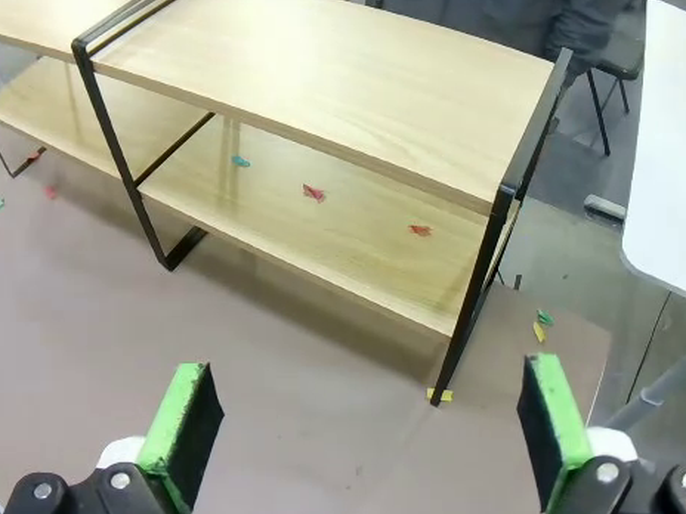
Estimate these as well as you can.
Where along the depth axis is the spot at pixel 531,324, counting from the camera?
about 67.1 centimeters
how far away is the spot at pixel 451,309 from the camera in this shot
about 50.2 centimeters
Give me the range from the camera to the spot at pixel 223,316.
about 68.0 centimeters
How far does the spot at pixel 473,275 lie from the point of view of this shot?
about 39.4 centimeters
